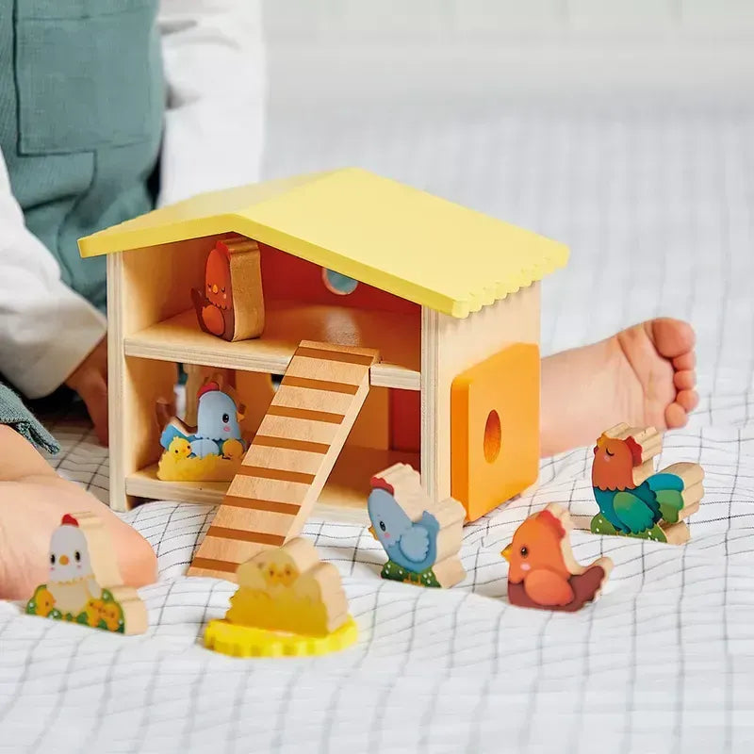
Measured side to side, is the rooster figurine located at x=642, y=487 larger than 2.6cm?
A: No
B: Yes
B
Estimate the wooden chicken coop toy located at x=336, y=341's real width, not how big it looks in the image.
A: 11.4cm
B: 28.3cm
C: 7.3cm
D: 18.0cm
D
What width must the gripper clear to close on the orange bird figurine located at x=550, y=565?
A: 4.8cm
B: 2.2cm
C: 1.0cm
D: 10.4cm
A
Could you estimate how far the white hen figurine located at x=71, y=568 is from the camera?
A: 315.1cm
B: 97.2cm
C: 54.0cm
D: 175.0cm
B
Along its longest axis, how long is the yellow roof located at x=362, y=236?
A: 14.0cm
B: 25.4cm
B
